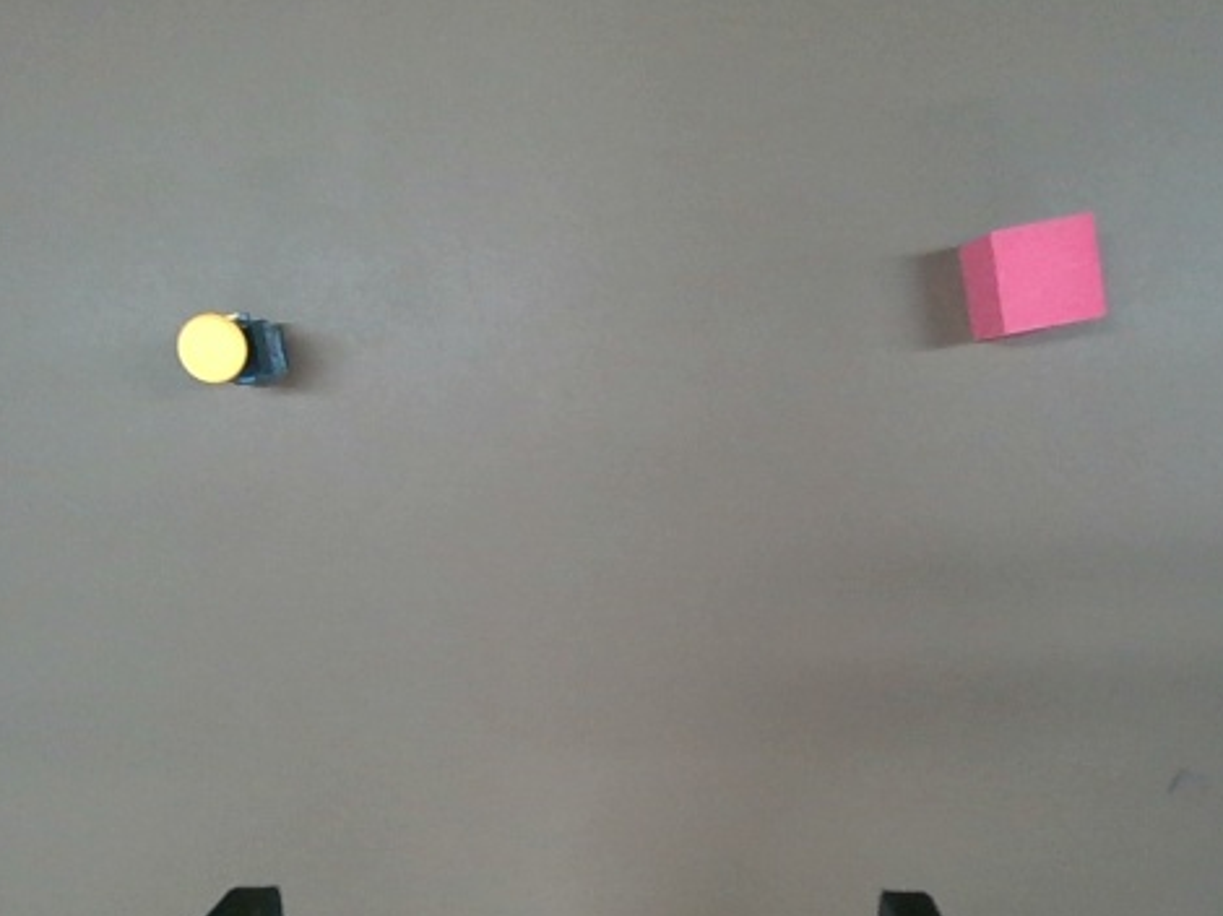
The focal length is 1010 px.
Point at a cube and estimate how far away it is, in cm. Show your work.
Location: (1031, 271)
Edge pixels: (967, 289), (1100, 265)
Apparent size = √((1100 − 967)² + (289 − 265)²) = 135 px
Actual size ≈ 7.5 cm
Distance from the camera = focal length × actual size / apparent size = 1010 × 7.5 / 135 = 56.1 cm
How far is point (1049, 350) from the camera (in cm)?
63.7
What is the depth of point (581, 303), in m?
0.64
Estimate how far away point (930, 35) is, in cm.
60.7
